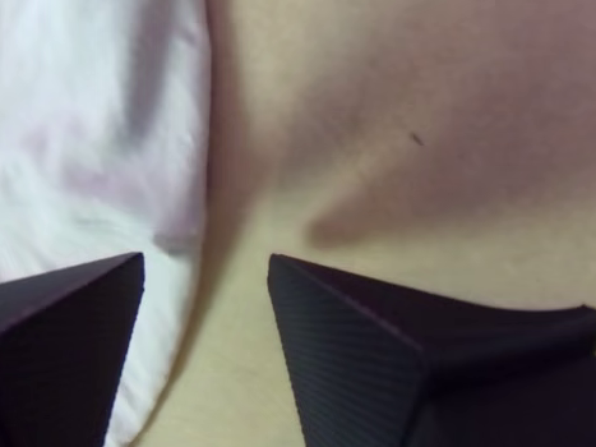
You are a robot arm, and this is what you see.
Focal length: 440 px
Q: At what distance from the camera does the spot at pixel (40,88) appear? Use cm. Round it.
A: 11 cm.
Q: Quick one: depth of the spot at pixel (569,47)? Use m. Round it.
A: 0.08 m.
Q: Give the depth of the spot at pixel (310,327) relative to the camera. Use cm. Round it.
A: 9 cm.
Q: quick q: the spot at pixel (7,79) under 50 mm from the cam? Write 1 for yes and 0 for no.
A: 0
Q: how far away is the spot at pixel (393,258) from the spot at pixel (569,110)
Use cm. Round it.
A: 6 cm.
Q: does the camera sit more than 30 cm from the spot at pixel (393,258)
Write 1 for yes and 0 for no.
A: 0
